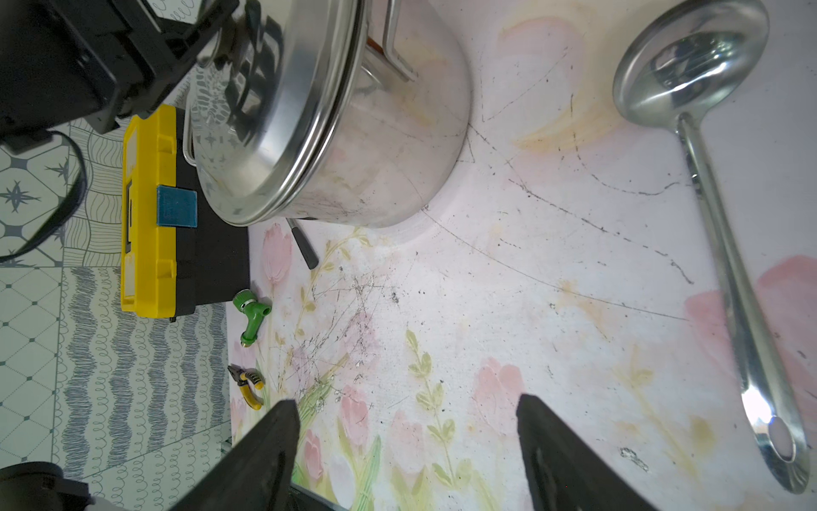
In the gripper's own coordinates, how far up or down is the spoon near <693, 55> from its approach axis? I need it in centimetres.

Move the gripper 10.9 cm up.

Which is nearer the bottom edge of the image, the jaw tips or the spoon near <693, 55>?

The jaw tips are nearer the bottom of the image than the spoon near <693, 55>.

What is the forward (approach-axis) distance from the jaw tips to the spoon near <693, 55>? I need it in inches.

Around 5.7 in to go.

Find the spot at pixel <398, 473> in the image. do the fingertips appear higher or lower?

The fingertips are higher in the image.

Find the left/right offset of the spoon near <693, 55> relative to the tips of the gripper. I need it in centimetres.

Around 17.7 cm right.

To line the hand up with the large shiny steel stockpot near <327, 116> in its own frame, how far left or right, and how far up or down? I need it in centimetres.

You'd move 5.0 cm left and 7.8 cm up.

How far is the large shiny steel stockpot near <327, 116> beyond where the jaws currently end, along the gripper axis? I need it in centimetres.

Still 13.4 cm.

